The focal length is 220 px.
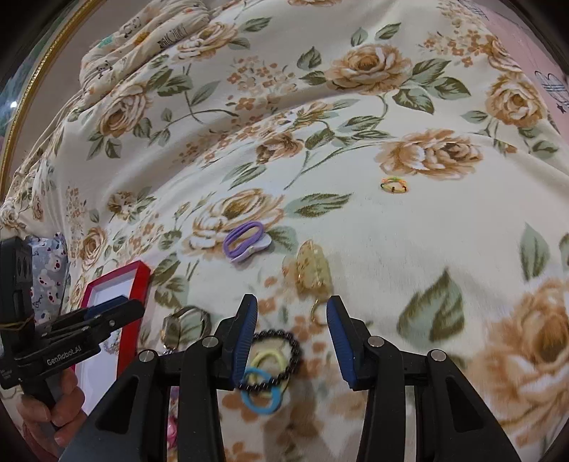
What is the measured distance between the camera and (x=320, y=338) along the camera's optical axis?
15.5cm

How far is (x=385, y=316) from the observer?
0.472ft

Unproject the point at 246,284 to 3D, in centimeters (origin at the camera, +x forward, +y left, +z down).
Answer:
(21.3, 4.2, 4.0)

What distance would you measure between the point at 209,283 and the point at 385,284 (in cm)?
18.2

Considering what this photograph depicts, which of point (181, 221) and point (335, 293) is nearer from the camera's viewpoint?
point (335, 293)

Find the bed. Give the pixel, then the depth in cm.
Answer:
(355, 220), 20.6 cm

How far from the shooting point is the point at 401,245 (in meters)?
0.17

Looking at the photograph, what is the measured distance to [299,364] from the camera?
14.7cm

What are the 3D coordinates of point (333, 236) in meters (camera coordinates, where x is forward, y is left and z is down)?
(0.205, -0.042, -0.007)

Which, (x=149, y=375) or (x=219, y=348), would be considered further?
(x=219, y=348)

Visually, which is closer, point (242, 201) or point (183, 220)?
point (242, 201)

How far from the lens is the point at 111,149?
38.0cm

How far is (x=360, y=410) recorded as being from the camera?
10.7 cm

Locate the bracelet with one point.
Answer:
(295,347)

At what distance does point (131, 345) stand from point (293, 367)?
22.6 centimetres

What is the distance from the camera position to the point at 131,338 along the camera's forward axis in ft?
0.71

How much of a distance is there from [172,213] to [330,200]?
0.30 meters

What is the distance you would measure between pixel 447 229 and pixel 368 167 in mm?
127

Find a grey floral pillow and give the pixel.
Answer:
(47, 270)

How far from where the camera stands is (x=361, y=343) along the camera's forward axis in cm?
7.7
